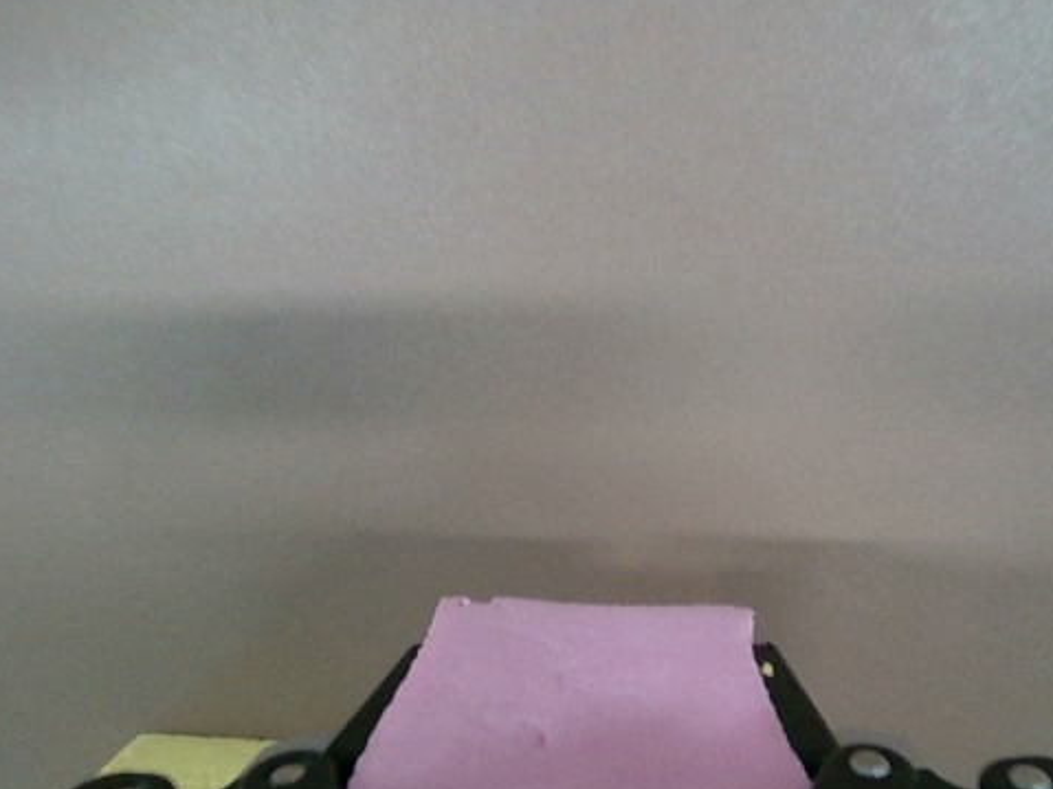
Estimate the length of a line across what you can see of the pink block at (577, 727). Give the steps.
Real size ~ 6.0 cm
Edges: (382, 720), (786, 735)
Size in the image = sqrt((786 - 382)**2 + (735 - 720)**2) = 404 px
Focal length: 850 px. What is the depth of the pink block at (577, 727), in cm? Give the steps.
Depth = focal length * real size / size in the image = 850 * 6.0 / 404 = 12.6 cm
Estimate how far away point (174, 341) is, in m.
0.224
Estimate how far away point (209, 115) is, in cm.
21.2
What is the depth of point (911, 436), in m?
0.212
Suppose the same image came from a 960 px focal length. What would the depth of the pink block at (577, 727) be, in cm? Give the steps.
Depth = focal length * real size / size in the image = 960 * 6.0 / 404 = 14.3 cm
